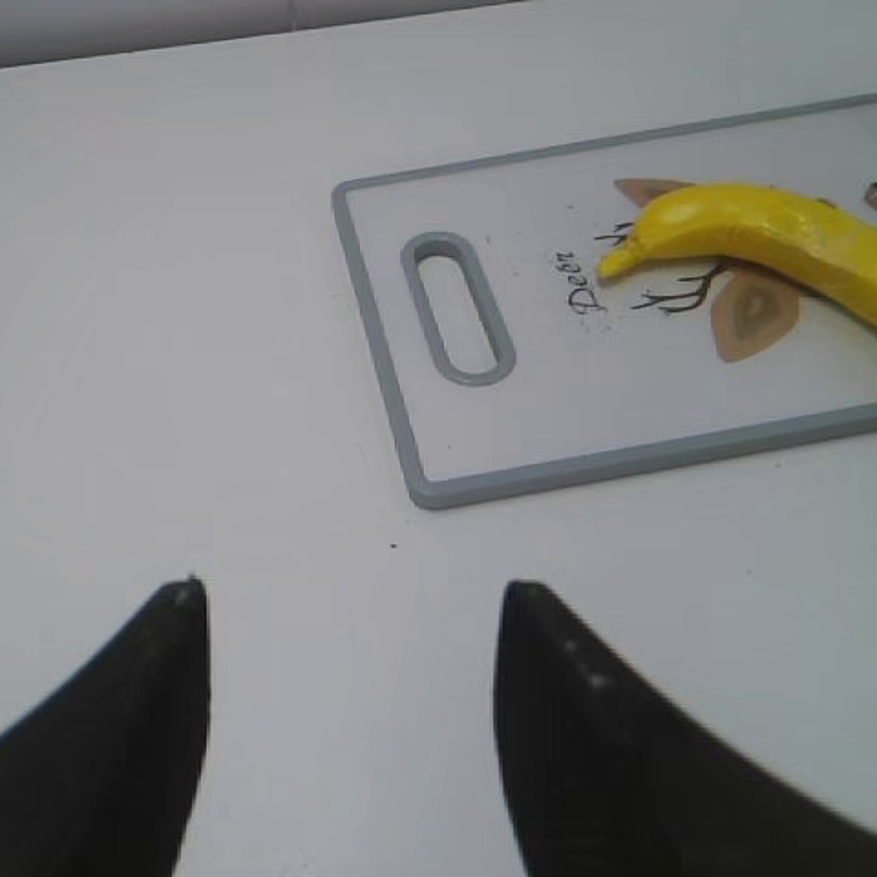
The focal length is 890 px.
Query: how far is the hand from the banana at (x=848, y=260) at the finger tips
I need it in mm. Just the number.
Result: 393
